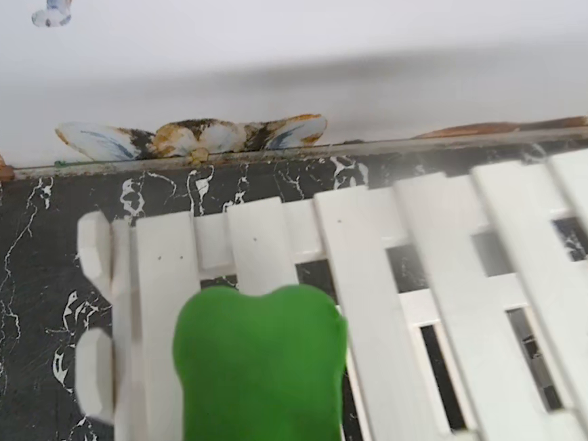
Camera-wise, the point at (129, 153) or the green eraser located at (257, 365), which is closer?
the green eraser located at (257, 365)
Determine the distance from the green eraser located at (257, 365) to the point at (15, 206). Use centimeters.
46.2 cm
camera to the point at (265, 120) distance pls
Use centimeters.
48.2 cm
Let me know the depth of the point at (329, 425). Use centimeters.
9.7 cm
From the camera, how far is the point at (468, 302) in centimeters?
15.2 cm
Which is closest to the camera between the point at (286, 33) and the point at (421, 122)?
the point at (286, 33)
